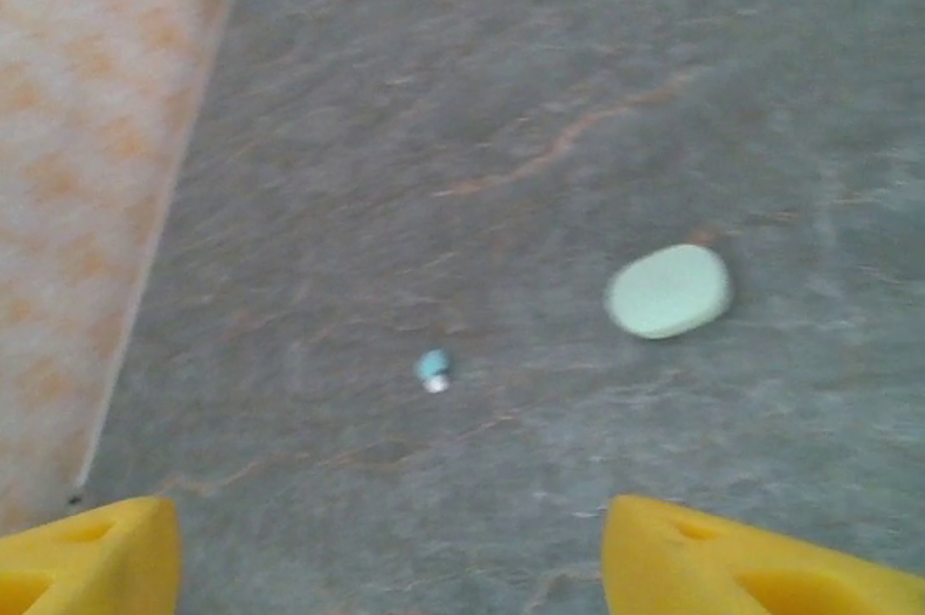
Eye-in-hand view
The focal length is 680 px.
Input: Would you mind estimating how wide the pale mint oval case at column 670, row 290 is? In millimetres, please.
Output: My estimate is 44 mm.
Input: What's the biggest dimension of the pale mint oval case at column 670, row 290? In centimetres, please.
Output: About 6 cm.
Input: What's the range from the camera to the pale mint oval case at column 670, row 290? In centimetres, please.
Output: Depth: 35 cm.
